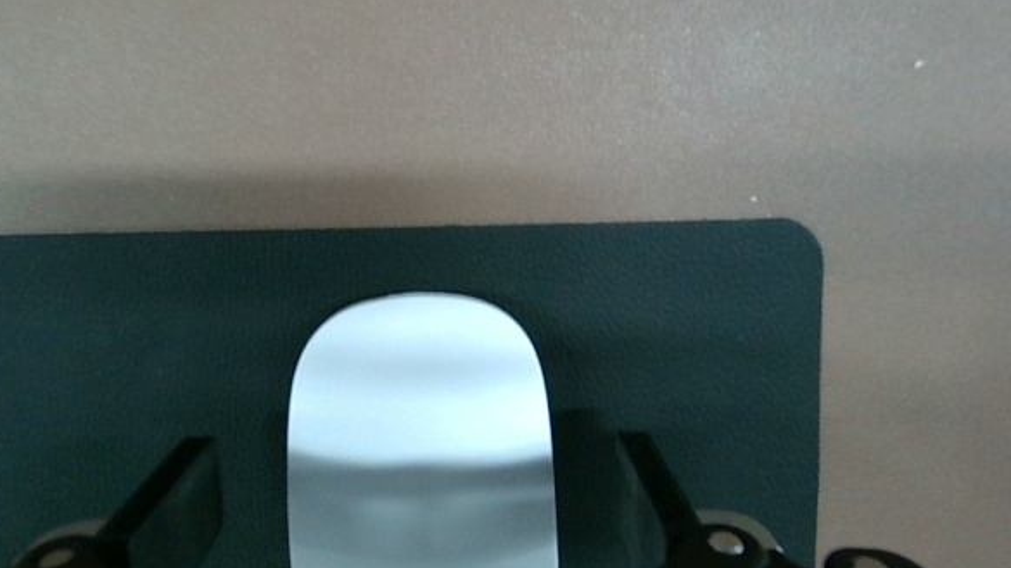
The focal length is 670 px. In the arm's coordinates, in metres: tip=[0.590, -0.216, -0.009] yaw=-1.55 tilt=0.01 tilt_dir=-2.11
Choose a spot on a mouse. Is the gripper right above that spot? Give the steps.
Mouse: at (424, 446)
Going straight down, the gripper lands at: (421, 446)
Offset right in the image: about 0.001 m
Offset up in the image: about 0.008 m
Image right, in the arm's axes = (cos(yaw), sin(yaw)) = (cos(-1.55), sin(-1.55)) = (0.021, -1.000)
Image up, in the arm's axes = (-sin(yaw), cos(yaw)) = (1.000, 0.021)
Move = offset right * image right + offset up * image up = 0.001 * (0.021, -1.000) + 0.008 * (1.000, 0.021) = (0.008, -0.001) m
Target = tip + move = (0.590, -0.216) + (0.008, -0.001) = (0.598, -0.217) m
Length of the move = sqrt(0.008^2 + (-0.001)^2) = 0.008 m
Lined up (within 0.02 m)? 0.008 < 0.02, so yes
